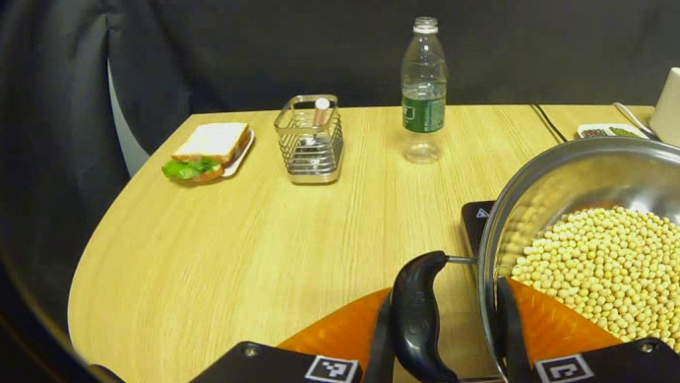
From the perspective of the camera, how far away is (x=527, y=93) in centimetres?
60.5

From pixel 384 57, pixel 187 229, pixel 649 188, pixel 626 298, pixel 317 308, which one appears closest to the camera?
pixel 626 298

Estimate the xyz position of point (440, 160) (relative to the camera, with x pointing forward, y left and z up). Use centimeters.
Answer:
(45.9, -15.2, 5.2)

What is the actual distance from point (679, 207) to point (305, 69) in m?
0.739

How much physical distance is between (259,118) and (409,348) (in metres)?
0.630

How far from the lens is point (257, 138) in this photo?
0.584 meters

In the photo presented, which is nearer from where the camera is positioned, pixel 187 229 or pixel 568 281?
pixel 568 281

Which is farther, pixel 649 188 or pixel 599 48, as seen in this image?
pixel 599 48

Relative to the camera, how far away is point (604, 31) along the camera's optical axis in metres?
0.417

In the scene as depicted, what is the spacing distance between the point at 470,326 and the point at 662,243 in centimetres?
19.2

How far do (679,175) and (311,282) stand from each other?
0.380m

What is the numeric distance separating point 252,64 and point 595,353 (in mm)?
808

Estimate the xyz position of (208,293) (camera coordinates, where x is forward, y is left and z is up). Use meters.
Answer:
(0.331, 0.163, -0.138)

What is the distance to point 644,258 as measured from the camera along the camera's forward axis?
0.504 ft

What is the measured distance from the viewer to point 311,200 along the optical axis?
0.435 meters

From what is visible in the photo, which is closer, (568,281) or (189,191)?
(568,281)

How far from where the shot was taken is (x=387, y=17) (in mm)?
548

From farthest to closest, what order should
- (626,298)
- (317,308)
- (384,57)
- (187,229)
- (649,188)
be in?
(384,57) → (187,229) → (317,308) → (649,188) → (626,298)

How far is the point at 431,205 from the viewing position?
0.392 meters

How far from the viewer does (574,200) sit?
195 millimetres

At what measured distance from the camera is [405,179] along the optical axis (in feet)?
1.436

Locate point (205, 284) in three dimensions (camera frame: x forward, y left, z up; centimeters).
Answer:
(34.2, 16.9, -12.8)

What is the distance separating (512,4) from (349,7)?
1.121 ft
